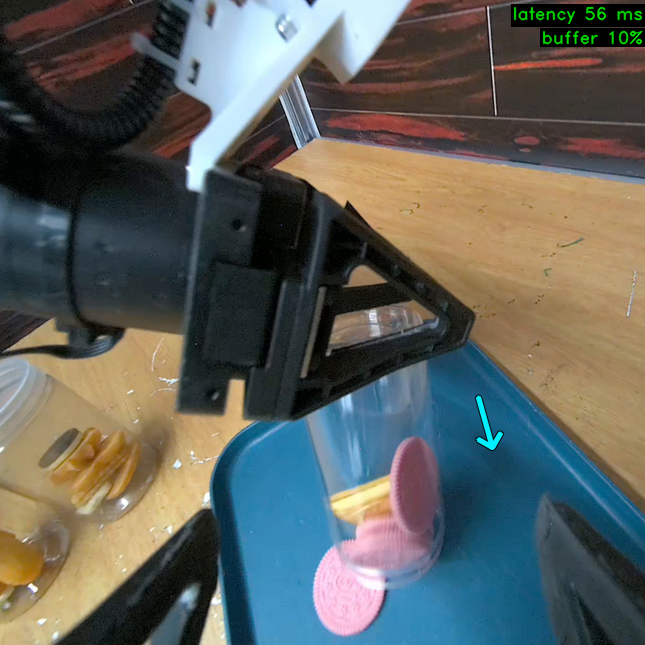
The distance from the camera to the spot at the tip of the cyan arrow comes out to 23.6 cm.
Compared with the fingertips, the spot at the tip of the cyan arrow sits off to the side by 7.6 cm to the right.
